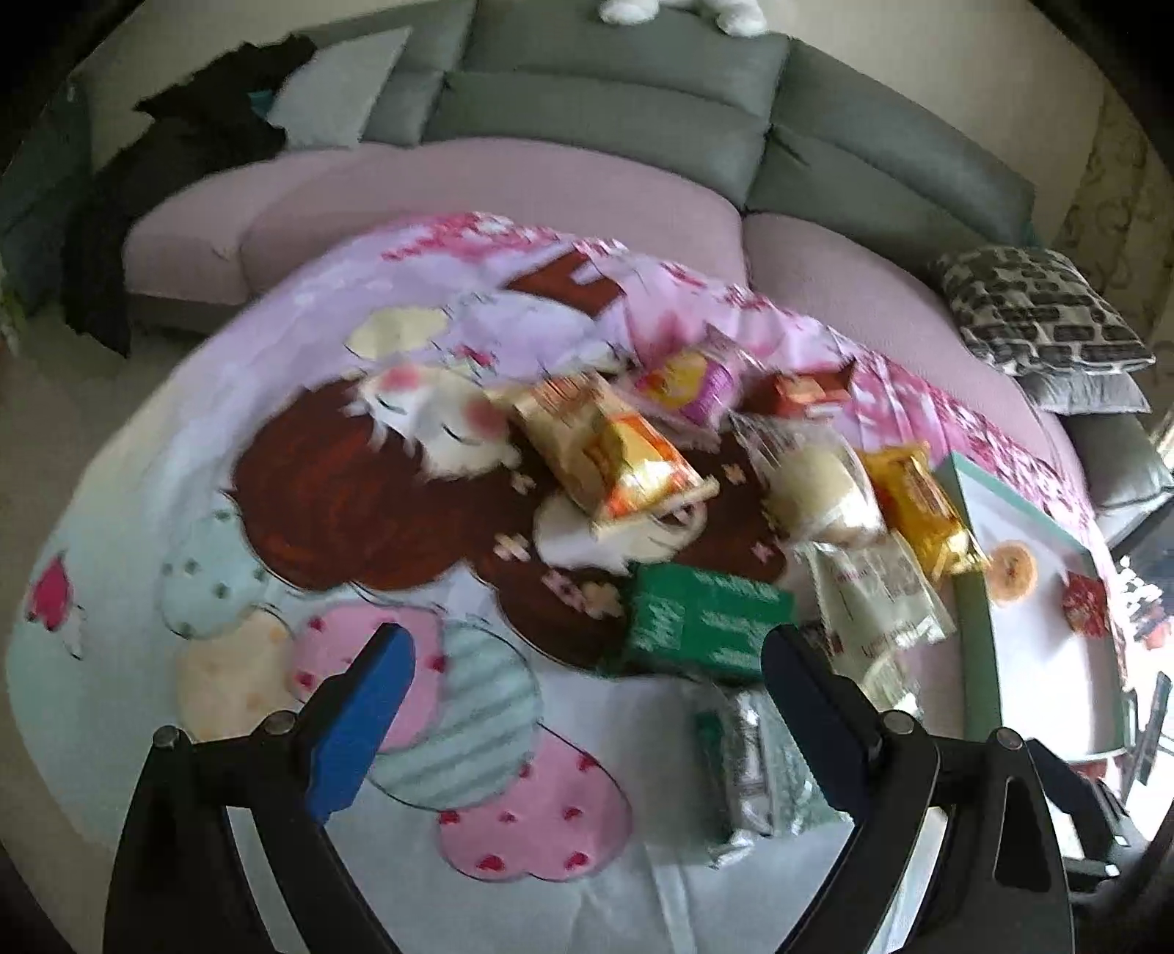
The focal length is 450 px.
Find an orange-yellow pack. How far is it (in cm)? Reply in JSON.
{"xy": [624, 456], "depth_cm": 18.2}
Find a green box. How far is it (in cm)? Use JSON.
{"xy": [705, 621], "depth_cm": 16.1}
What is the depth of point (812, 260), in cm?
53.4
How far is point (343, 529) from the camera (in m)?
0.174
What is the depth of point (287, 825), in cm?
4.2
